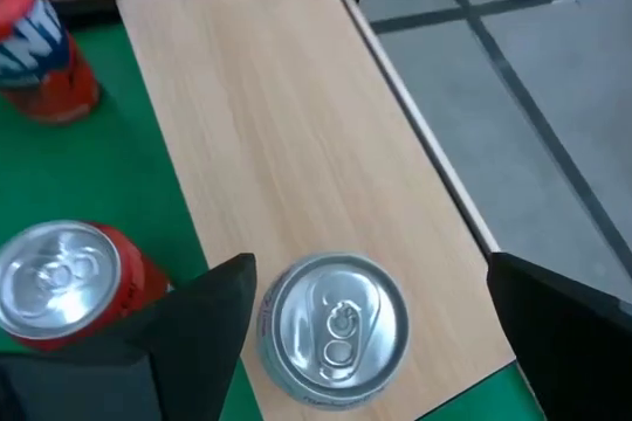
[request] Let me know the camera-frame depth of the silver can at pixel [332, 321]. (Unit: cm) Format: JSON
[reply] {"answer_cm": 14.5}
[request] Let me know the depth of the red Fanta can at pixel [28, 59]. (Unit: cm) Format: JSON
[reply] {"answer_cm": 25.0}
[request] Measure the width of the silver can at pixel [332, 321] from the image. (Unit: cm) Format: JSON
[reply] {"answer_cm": 5.7}
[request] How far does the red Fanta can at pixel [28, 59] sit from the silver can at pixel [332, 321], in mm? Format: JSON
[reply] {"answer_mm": 271}
